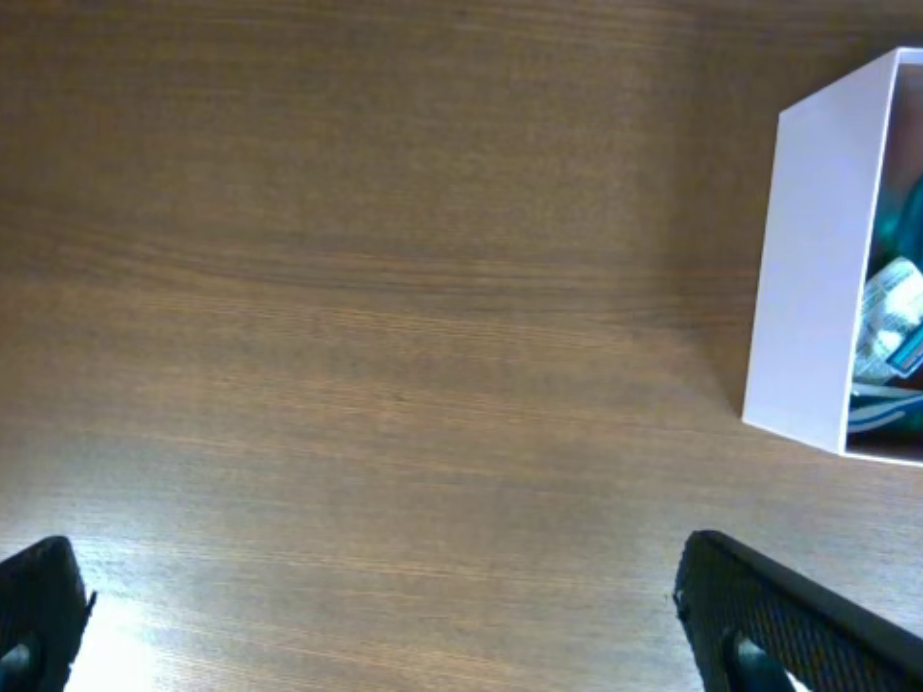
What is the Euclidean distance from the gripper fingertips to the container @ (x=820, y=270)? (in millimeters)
roughly 324 mm
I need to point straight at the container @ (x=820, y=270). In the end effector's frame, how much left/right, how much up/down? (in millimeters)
222 mm to the right; 32 mm down
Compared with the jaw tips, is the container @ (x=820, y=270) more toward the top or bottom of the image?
top
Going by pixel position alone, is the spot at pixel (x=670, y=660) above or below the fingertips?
below
